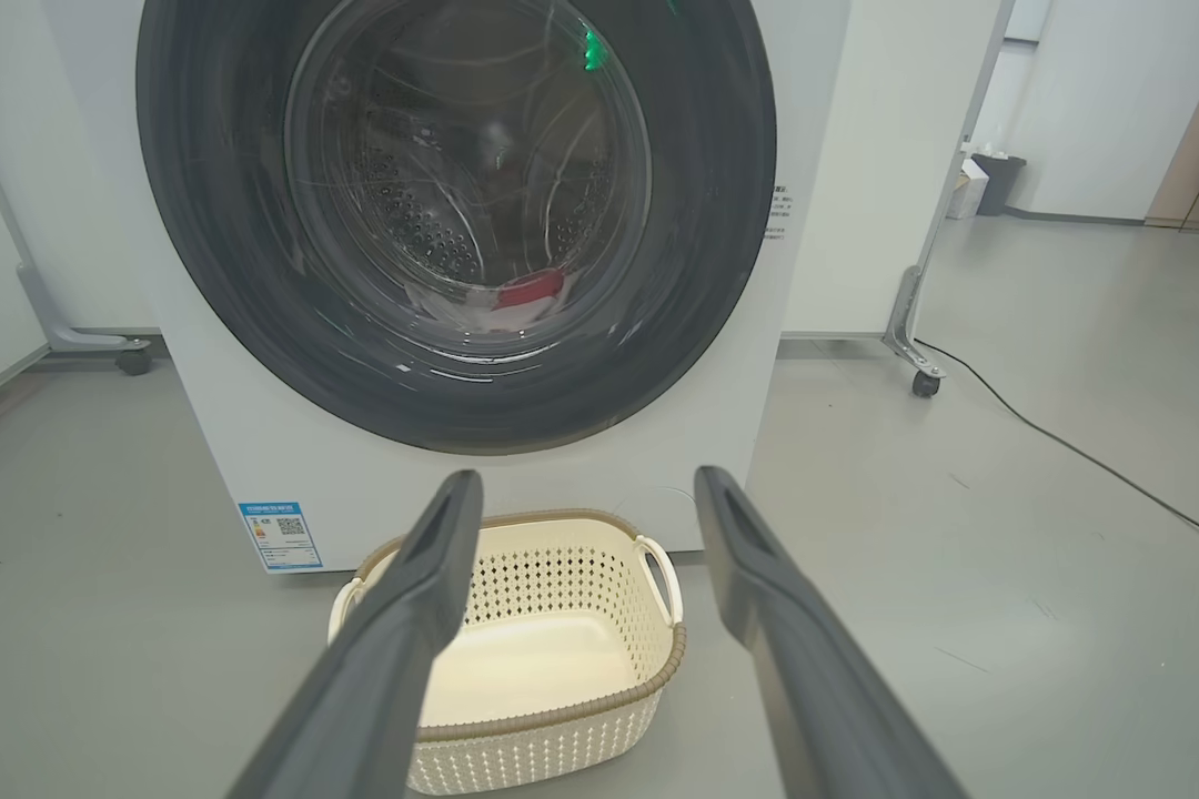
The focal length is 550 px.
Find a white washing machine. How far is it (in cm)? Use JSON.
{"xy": [462, 195], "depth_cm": 50.5}
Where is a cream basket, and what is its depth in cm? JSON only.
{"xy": [551, 673], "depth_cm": 58.3}
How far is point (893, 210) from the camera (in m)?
1.096
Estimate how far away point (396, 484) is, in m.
0.582
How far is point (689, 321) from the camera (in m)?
0.465
